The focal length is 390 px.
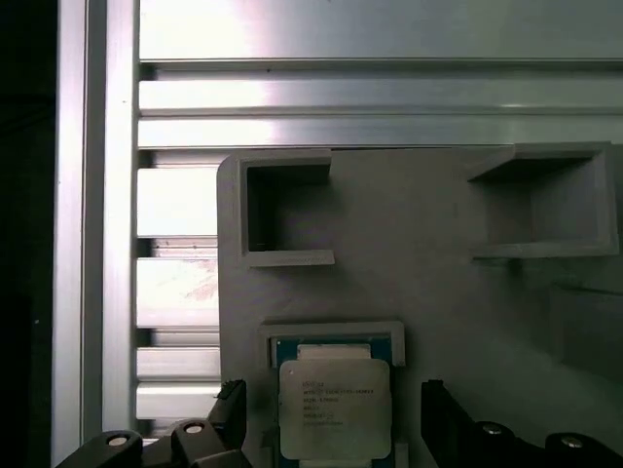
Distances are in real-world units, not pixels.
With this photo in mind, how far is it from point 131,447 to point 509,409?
0.147 metres

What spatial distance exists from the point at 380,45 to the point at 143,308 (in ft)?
0.521

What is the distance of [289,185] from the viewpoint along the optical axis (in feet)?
0.529

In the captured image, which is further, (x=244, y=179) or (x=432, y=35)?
(x=432, y=35)

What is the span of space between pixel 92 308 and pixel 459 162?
0.174 m

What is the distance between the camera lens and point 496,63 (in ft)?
0.572

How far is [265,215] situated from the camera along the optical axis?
0.521ft

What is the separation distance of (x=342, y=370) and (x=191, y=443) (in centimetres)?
6.4

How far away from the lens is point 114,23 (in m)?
0.174

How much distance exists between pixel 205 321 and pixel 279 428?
5.5 cm

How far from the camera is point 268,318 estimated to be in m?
0.163

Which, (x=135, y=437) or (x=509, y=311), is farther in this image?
(x=509, y=311)

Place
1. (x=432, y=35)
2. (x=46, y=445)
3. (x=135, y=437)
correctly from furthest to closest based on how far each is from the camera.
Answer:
(x=46, y=445) → (x=432, y=35) → (x=135, y=437)

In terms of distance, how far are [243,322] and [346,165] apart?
8.0cm

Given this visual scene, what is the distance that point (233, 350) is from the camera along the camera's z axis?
16.2 cm

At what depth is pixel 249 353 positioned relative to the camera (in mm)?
162

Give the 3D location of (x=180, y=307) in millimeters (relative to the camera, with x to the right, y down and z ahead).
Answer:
(-57, 30, 170)

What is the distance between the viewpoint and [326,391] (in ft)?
0.482

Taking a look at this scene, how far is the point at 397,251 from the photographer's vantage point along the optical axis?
0.164m

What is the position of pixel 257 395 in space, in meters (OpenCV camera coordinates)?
(-0.022, 0.065, 0.161)

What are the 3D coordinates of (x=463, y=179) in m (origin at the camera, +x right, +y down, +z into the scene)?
(0.066, -0.025, 0.165)

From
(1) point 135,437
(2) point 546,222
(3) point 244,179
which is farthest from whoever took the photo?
(2) point 546,222

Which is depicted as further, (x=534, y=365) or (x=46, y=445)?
(x=46, y=445)
